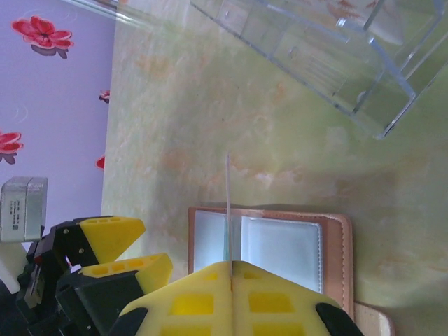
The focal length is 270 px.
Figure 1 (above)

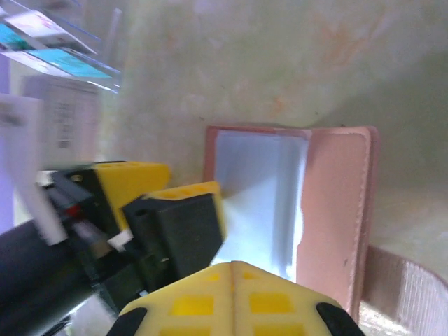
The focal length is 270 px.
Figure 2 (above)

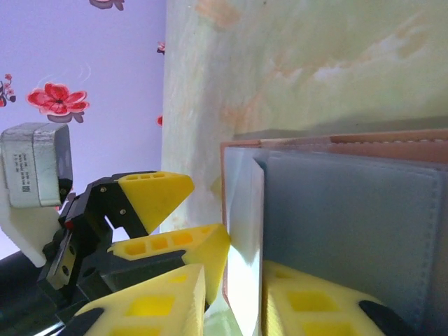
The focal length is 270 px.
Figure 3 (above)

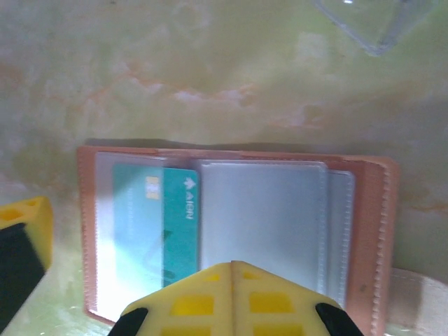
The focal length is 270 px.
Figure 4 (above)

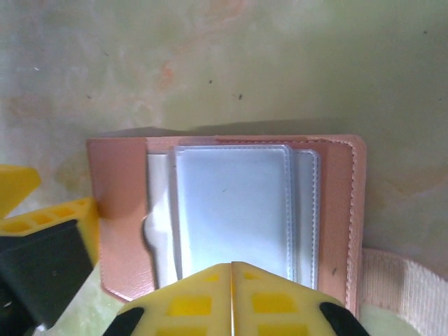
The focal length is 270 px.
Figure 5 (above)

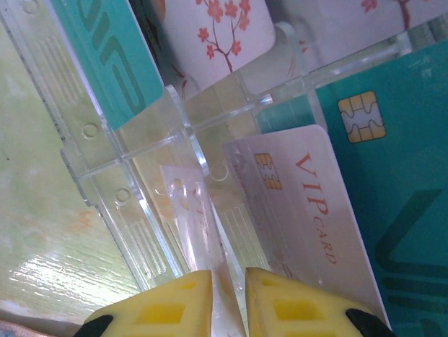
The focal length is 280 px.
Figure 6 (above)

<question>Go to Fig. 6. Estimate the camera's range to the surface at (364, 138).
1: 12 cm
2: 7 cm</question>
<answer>2: 7 cm</answer>
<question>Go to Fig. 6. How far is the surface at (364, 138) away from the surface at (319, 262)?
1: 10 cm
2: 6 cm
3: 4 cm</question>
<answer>3: 4 cm</answer>
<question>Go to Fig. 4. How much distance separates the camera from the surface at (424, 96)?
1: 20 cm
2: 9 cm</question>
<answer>2: 9 cm</answer>
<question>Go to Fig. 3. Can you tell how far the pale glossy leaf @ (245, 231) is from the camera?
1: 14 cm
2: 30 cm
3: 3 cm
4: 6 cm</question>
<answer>1: 14 cm</answer>
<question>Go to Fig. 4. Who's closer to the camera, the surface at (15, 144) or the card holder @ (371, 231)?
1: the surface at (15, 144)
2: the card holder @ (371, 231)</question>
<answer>2: the card holder @ (371, 231)</answer>
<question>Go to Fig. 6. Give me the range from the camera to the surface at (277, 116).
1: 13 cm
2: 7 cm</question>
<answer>2: 7 cm</answer>
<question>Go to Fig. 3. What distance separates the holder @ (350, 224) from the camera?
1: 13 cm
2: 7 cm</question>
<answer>2: 7 cm</answer>
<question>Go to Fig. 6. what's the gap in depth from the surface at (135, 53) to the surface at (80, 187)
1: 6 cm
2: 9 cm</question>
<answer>1: 6 cm</answer>
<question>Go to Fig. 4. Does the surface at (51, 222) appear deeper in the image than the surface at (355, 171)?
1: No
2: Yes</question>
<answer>2: Yes</answer>
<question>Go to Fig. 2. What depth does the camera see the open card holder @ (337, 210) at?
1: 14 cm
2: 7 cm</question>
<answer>1: 14 cm</answer>
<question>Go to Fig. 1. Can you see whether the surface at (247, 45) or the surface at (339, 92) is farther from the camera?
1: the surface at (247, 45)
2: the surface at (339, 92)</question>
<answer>1: the surface at (247, 45)</answer>
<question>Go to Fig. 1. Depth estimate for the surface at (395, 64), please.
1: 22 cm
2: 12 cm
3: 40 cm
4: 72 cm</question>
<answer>2: 12 cm</answer>
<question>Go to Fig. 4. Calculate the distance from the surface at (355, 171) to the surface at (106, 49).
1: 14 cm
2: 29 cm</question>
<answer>1: 14 cm</answer>
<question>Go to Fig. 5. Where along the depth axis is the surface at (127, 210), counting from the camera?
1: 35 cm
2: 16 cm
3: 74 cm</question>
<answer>2: 16 cm</answer>
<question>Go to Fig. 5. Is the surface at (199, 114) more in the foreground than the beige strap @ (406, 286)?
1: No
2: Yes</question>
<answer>1: No</answer>
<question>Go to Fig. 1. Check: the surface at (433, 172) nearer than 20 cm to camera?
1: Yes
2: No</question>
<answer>1: Yes</answer>
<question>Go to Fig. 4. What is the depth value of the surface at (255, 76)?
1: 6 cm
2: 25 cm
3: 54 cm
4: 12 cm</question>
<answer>4: 12 cm</answer>
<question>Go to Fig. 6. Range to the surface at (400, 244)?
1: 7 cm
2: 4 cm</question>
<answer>1: 7 cm</answer>
